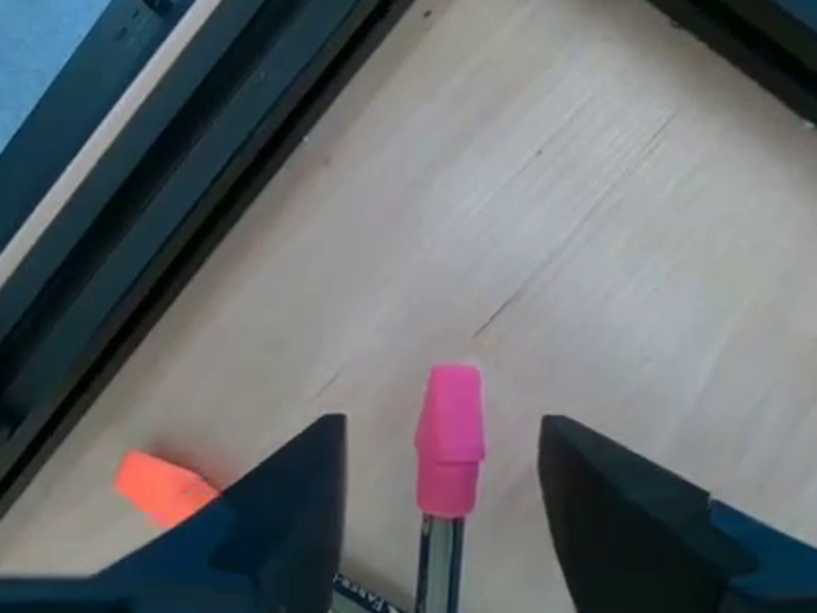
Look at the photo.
(1) After rotating the picture a whole turn, is the pink eraser located at (x=449, y=422) on the right or left of the orange eraser located at (x=167, y=488)?
(A) left
(B) right
Solution: (B) right
(2) If you trim the photo inward from its left edge, which gets cut off first, the pink eraser located at (x=449, y=422) or the orange eraser located at (x=167, y=488)?
(A) the orange eraser
(B) the pink eraser
Solution: (A) the orange eraser
